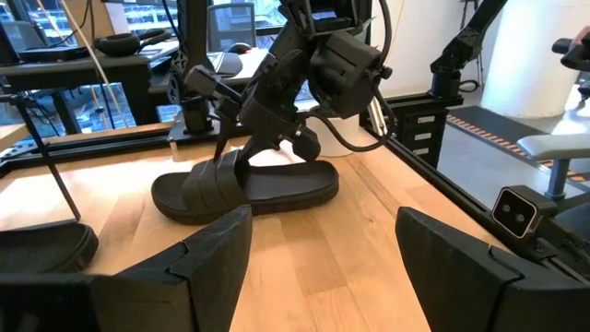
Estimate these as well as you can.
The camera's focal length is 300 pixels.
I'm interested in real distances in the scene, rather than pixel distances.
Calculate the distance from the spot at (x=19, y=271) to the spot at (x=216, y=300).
35.8 centimetres

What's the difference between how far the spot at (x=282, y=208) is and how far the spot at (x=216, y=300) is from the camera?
Estimated 32.5 centimetres.

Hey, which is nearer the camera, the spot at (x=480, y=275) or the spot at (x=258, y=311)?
The spot at (x=480, y=275) is closer.

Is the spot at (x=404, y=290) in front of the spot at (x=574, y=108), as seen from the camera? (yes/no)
yes

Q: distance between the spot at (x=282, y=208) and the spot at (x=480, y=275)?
roughly 34.2 centimetres

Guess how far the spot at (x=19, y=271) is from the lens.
Roughly 30.3 centimetres.

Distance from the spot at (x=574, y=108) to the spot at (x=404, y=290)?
Straight line: 390.1 centimetres.

